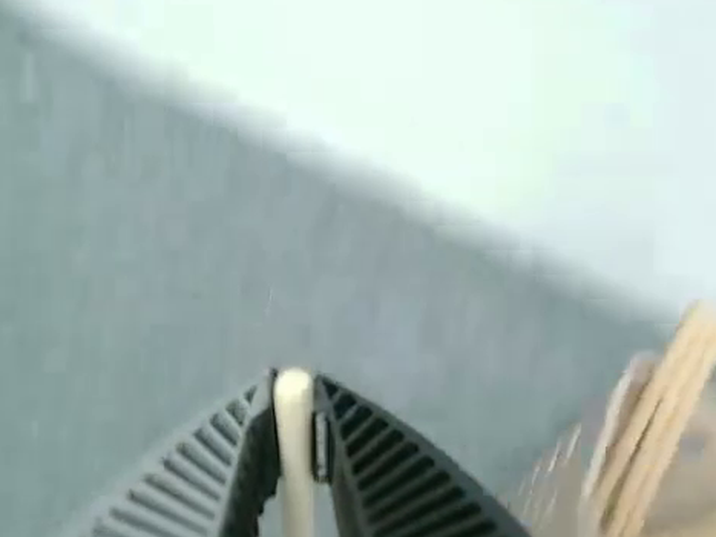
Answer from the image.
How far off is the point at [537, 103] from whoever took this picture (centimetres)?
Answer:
43.8 cm
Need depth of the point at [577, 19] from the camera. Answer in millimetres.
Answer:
395 mm
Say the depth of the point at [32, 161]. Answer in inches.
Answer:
16.3 in
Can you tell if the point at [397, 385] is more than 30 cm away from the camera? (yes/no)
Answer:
yes
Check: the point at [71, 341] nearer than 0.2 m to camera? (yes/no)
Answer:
no
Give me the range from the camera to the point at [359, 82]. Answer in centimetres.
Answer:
47.0 cm
